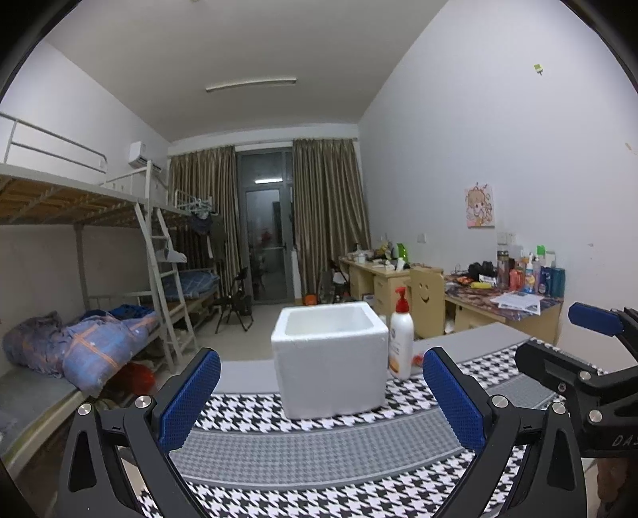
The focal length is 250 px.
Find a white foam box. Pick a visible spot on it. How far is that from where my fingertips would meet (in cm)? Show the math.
Where the fingertips would meet: at (320, 341), depth ≈ 13.1 cm
White foam box: at (329, 349), depth ≈ 35.0 cm
Ahead = object depth − fingertip depth = 35.0 − 13.1 = 21.9 cm
Right of the fingertips ≈ 1.2 cm
Down from the fingertips ≈ 7.1 cm
Distance = √(ahead² + right² + down²) = √(21.9² + 1.2² + 7.1²) = 23.1 cm
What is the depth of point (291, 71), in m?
2.170
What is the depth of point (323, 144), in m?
3.711
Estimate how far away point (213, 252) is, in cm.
330.4
